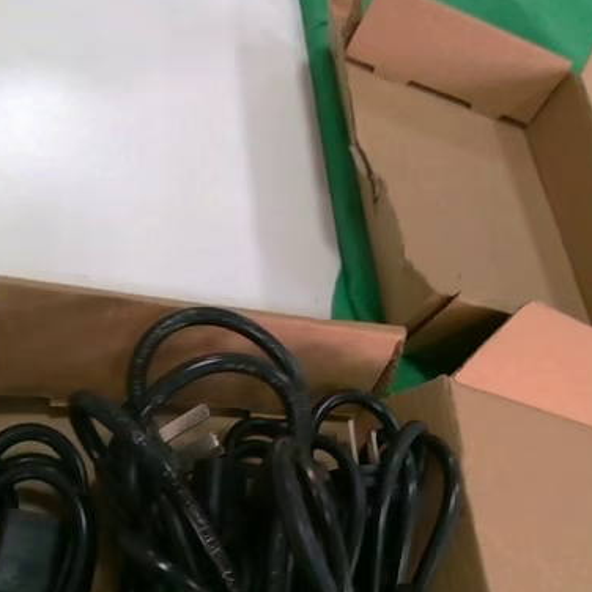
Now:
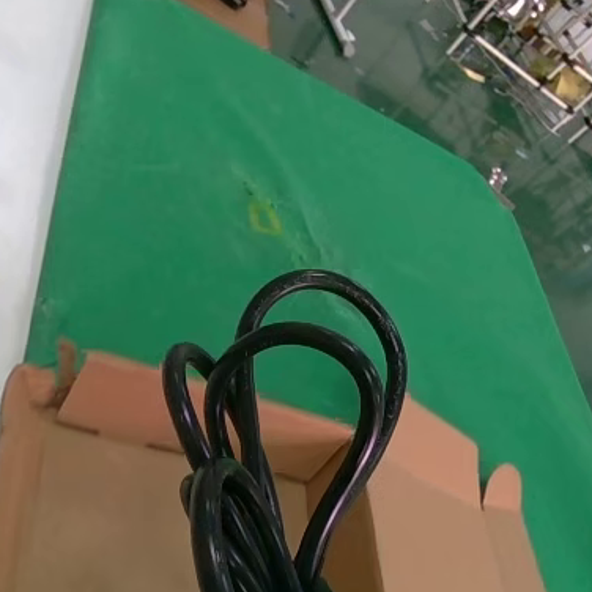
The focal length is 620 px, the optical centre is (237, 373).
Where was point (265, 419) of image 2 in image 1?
[504, 48]
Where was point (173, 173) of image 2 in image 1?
out of view
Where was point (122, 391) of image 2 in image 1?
[400, 18]
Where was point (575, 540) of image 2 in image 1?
out of view
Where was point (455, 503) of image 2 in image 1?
out of view
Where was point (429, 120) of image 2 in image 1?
out of view
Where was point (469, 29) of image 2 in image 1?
out of view
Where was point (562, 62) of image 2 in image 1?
out of view
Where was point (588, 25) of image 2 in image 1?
out of view
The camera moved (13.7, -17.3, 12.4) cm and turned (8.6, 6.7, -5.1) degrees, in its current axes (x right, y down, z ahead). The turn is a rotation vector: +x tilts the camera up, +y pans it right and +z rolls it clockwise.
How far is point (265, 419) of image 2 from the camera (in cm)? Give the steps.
Same point in image 1: (504, 48)
Lens distortion: small
With the camera's turn undone = (504, 48) rotated by (-8.6, -6.7, 5.1) degrees = (430, 188)
Disparity in y = 188 - 419 = -231 px
Pixels from centre = 188 - 373 = -185 px
Depth = (focal length × move down - pixels from centre × move ahead) / disparity = (620 × (-17.3) - (-185) × 12.4) / (-231) = (-10726 - (-2294)) / (-231) = -8432 / (-231) = 36.5 cm
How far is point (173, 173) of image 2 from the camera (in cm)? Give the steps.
Same point in image 1: out of view, so can't triangulate
Depth ≈ 50.7 cm
